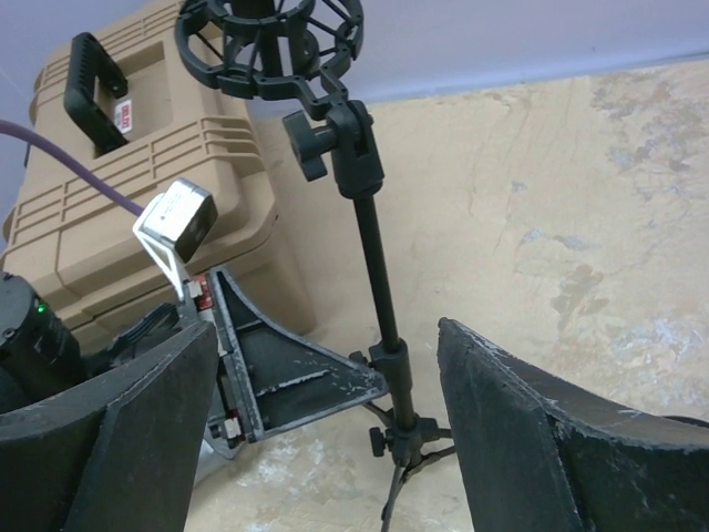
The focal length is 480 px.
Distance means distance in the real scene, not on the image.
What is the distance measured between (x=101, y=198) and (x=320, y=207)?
11.33 inches

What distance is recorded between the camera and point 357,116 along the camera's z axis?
206 millimetres

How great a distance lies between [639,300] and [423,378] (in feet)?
0.672

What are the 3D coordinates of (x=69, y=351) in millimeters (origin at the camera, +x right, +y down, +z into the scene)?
(-142, 43, 230)

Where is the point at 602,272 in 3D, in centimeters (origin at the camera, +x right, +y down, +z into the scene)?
(23.4, 0.6, 46.7)

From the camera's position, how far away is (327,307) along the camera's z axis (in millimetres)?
525

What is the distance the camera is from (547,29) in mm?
613

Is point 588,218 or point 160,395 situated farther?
point 588,218

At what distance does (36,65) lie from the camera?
2.538 ft

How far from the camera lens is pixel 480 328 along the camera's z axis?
46.6cm

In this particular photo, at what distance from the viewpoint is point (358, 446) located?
43.3cm

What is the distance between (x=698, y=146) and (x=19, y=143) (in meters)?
1.000

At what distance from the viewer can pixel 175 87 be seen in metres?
0.445

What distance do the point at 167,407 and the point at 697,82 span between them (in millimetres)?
679

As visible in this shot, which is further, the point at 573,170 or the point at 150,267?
the point at 573,170

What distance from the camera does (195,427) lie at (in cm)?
10.7

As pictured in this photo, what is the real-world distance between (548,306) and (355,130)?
0.328m

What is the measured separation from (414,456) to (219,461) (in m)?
0.181

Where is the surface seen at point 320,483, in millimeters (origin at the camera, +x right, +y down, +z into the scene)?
(-30, 194, 423)

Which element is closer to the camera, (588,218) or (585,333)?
(585,333)

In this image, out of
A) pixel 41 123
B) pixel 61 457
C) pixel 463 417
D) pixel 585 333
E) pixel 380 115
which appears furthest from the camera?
pixel 380 115

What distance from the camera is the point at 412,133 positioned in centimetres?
64.5

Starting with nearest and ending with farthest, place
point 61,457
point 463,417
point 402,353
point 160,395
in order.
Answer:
1. point 61,457
2. point 160,395
3. point 463,417
4. point 402,353
